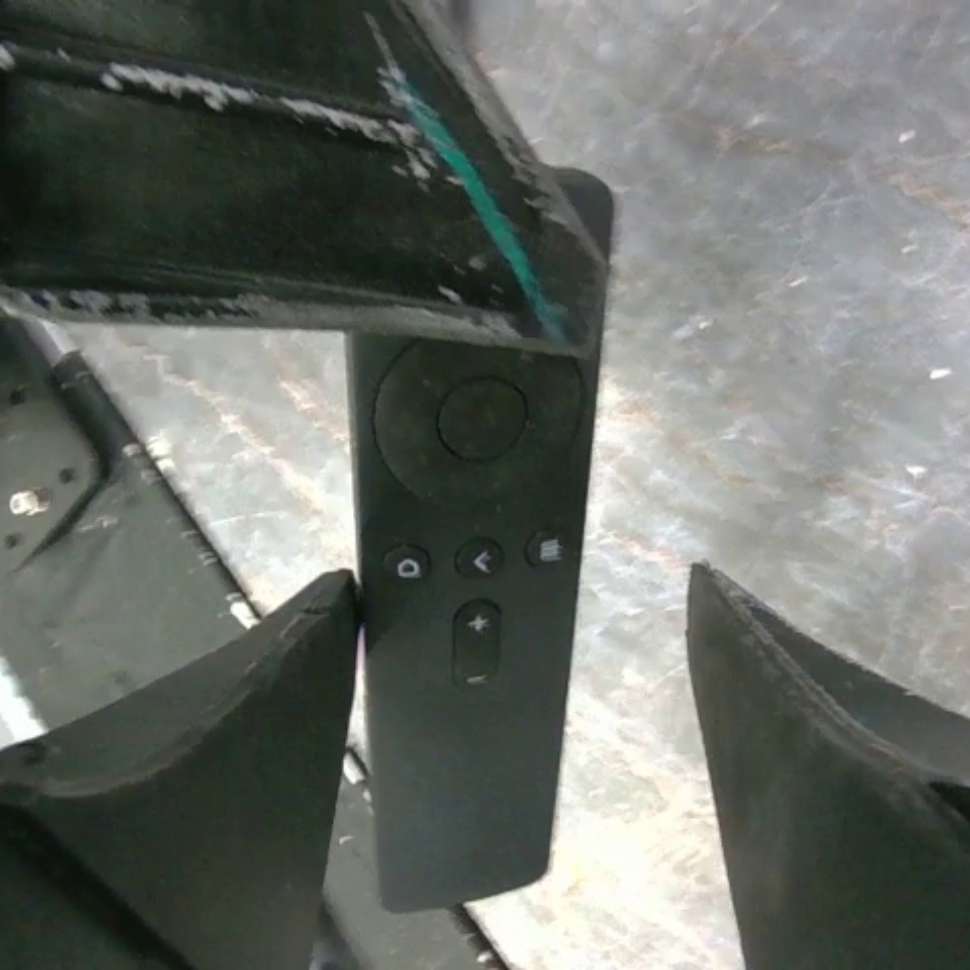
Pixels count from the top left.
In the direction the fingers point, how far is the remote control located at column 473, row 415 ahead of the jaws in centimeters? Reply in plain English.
0.9 centimeters.
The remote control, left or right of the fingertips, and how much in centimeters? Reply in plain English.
My estimate is 0.7 centimeters to the left.
